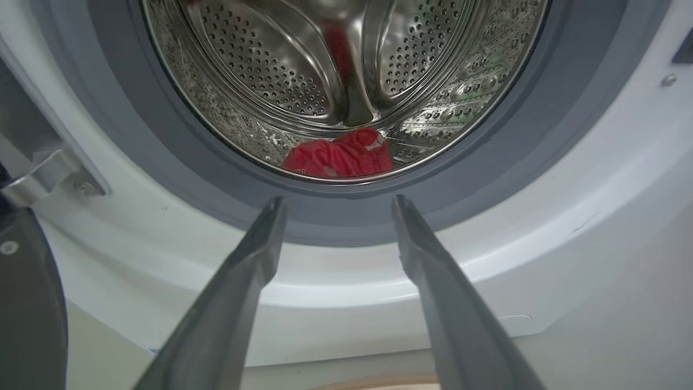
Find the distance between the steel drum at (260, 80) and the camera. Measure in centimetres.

52.6 cm from the camera.

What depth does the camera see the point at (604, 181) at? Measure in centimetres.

The point at (604, 181) sits about 21.9 cm away.

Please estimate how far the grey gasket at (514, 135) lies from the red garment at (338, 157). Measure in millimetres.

Close to 243 mm.

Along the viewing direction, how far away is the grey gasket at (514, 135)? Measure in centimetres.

Its depth is about 21.8 cm.

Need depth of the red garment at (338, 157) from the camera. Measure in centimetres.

The depth is 41.0 cm.

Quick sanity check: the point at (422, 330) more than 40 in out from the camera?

no

